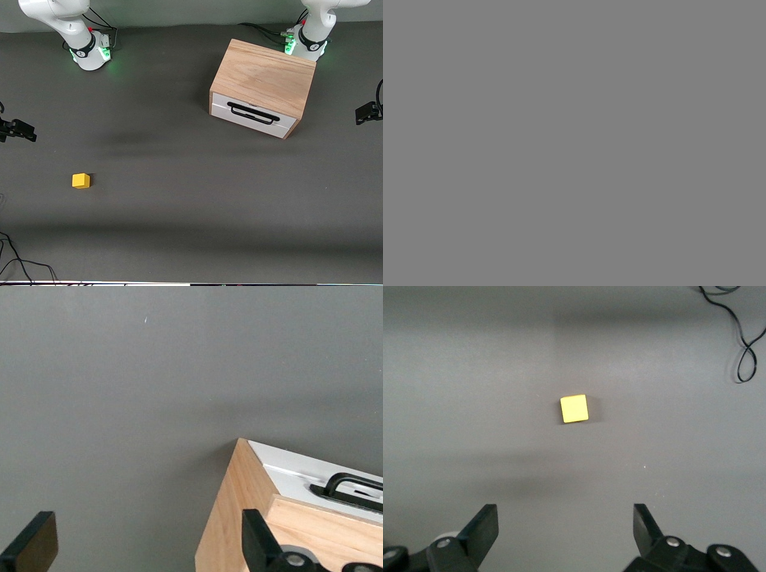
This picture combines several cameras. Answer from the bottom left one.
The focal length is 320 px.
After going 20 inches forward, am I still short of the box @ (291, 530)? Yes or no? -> no
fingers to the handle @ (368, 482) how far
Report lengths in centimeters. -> 35.3 centimeters
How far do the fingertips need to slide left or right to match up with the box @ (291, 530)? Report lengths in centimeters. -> right 14.8 centimeters
